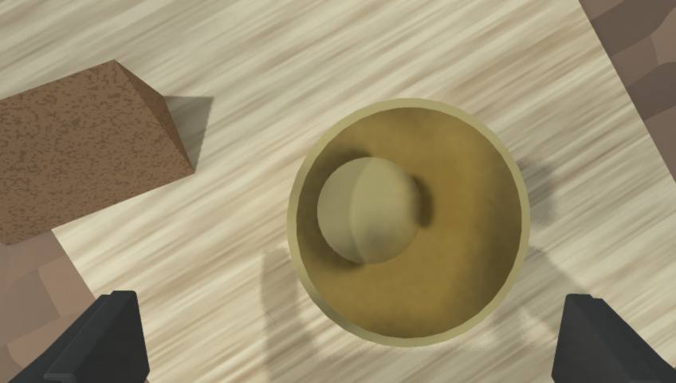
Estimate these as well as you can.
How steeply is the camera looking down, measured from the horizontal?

83°

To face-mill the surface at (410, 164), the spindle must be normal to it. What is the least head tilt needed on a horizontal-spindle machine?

9°

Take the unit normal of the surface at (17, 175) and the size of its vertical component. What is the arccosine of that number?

60°

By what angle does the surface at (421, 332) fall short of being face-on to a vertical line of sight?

81°

